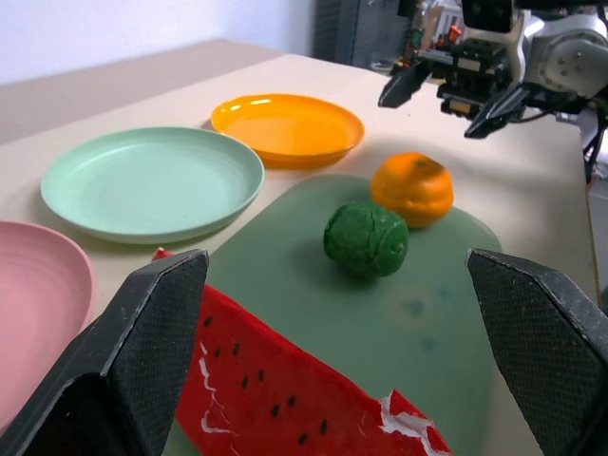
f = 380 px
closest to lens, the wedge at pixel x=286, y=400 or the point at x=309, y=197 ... the wedge at pixel x=286, y=400
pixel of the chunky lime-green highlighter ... not in the image
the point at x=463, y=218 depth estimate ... 36 centimetres
